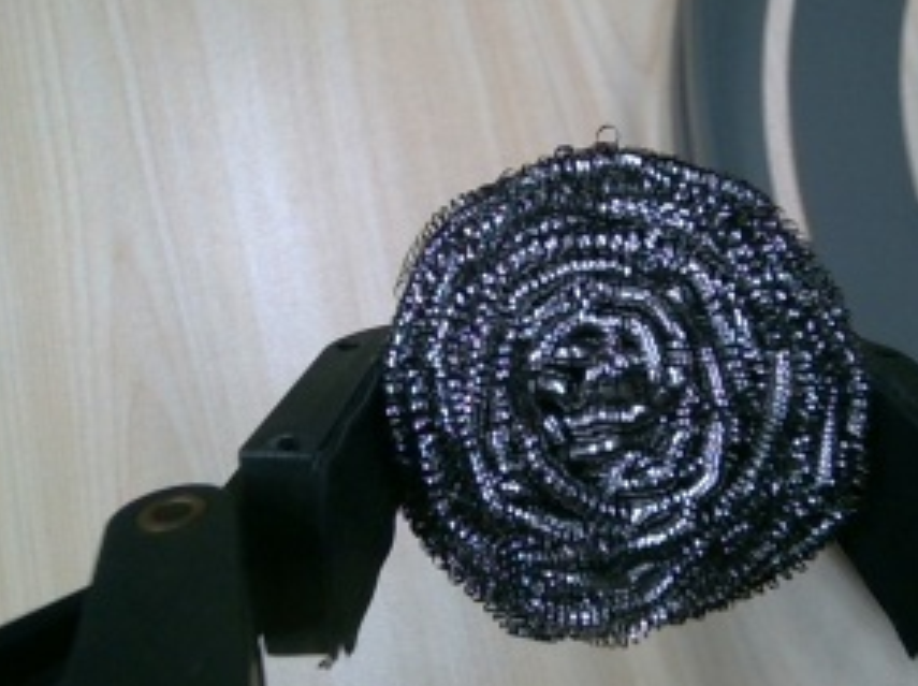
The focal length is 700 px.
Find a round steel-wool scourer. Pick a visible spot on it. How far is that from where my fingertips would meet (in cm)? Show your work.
Where the fingertips would meet: at (592, 362), depth ~ 11.2 cm
Round steel-wool scourer: at (626, 378), depth ~ 6.4 cm
Forward = object depth - fingertip depth = 6.4 - 11.2 = -4.8 cm
Right of the fingertips ~ -0.1 cm
Down from the fingertips ~ -0.1 cm
Total distance = sqrt(forward**2 + right**2 + down**2) = sqrt((-4.8)**2 + (-0.1)**2 + (-0.1)**2) = 4.8 cm
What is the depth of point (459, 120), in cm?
21.0
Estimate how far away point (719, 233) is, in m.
0.066
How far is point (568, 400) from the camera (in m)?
0.064
